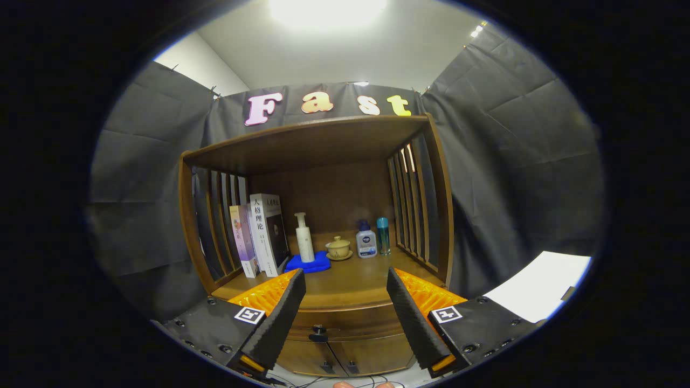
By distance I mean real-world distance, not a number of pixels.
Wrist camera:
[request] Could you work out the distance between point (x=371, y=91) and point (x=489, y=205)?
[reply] around 1.42 m
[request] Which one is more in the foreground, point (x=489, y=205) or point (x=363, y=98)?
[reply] point (x=489, y=205)
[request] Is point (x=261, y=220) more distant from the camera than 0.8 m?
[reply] no
